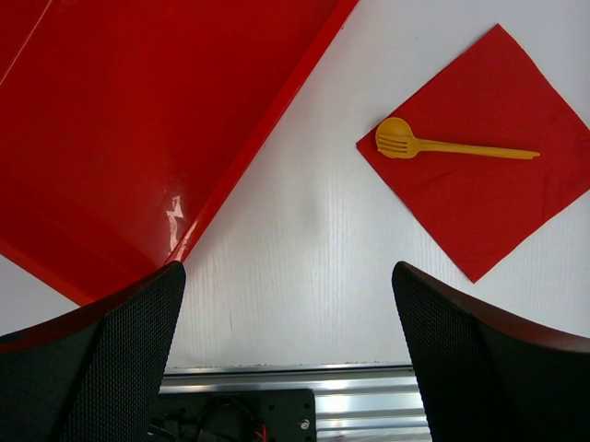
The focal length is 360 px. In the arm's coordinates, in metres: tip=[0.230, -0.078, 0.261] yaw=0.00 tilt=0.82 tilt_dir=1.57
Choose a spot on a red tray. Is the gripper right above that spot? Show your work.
Red tray: at (138, 120)
Spot straight below the gripper: (289, 225)
Gap right in the picture ≈ -0.160 m
Gap up in the picture ≈ 0.113 m
Picture right, in the arm's axes = (cos(yaw), sin(yaw)) = (cos(0.00), sin(0.00)) = (1.000, 0.000)
Picture up, in the arm's axes = (-sin(yaw), cos(yaw)) = (0.000, 1.000)
Move = gap right * picture right + gap up * picture up = -0.160 * (1.000, 0.000) + 0.113 * (0.000, 1.000) = (-0.160, 0.113) m
New position = tip + move = (0.230, -0.078) + (-0.160, 0.113) = (0.070, 0.035) m
Distance to move = sqrt((-0.160)^2 + 0.113^2) = 0.196 m
Lined up (within 0.02 m)? 0.196 >= 0.02, so no
